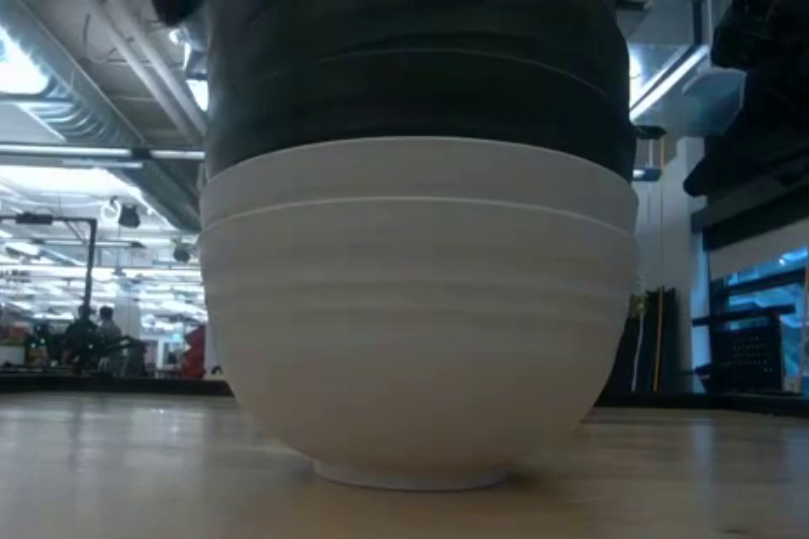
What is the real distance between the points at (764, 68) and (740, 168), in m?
0.095
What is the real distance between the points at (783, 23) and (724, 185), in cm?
10.1
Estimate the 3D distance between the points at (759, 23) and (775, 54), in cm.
2.8
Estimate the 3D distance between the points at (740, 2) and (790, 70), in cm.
6.8
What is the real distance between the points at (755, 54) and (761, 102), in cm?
5.8
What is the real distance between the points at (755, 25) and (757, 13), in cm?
0.7
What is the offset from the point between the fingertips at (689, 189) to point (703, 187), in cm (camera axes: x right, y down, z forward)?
0.4, 0.1, -1.1
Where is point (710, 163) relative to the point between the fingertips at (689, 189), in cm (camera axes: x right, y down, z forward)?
0.7, -1.5, -1.3
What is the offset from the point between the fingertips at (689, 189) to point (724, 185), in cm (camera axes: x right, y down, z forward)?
2.1, -0.1, -0.6
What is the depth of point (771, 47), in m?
0.384
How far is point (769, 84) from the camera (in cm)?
35.3
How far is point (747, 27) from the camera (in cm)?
37.8
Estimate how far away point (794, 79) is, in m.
0.347
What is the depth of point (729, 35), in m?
0.396
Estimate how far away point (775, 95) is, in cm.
35.4
